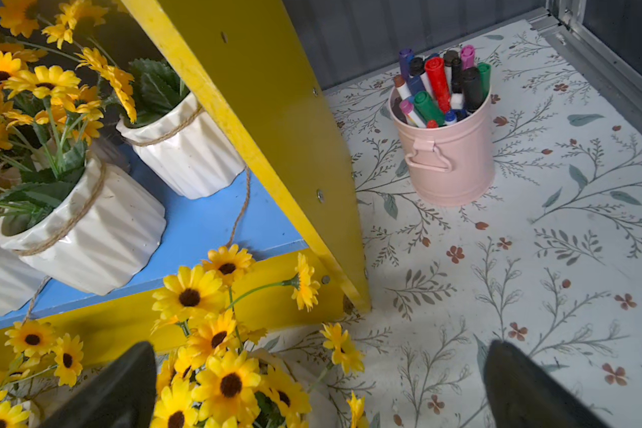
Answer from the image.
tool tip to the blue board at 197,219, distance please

23.6 centimetres

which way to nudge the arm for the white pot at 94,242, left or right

left

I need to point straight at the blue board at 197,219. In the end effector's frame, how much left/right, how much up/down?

left 11.7 centimetres, down 8.3 centimetres

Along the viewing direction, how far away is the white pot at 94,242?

25.2 centimetres

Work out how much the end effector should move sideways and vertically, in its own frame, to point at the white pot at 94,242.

left 17.5 centimetres, down 7.0 centimetres

